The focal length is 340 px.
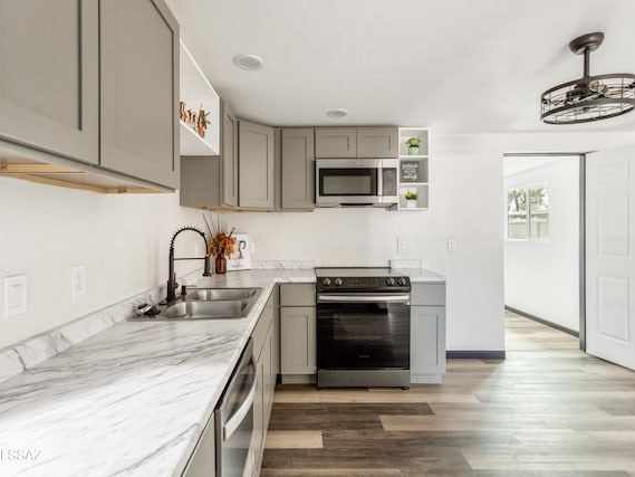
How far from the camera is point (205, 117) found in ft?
6.90

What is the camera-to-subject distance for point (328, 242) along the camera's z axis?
131 inches

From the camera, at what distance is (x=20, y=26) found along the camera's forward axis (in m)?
0.54

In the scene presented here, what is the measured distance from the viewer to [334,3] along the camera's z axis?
142 centimetres

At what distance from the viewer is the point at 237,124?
2.69 meters

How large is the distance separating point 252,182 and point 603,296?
336 cm

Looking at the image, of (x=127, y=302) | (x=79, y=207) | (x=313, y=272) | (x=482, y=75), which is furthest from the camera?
(x=313, y=272)

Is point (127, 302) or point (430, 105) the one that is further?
point (430, 105)

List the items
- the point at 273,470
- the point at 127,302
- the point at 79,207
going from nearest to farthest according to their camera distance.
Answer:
the point at 79,207, the point at 127,302, the point at 273,470

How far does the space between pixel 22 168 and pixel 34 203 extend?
320 mm

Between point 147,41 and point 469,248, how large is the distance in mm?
3118

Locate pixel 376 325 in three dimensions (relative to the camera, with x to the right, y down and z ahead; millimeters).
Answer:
(456, 677, 2684)

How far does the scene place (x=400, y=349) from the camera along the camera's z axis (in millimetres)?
2698

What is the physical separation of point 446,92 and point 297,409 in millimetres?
2407

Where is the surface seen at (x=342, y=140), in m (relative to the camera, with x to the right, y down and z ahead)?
(0.21, -0.85, 2.98)

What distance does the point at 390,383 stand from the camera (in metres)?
2.69

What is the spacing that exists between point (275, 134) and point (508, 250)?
4456mm

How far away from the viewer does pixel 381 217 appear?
10.9 ft

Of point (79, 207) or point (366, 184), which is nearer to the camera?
point (79, 207)

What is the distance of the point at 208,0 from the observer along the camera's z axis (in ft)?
4.55

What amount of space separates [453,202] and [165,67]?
2.85 metres

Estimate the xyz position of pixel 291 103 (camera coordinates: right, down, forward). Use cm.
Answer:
(-19, -98, 248)
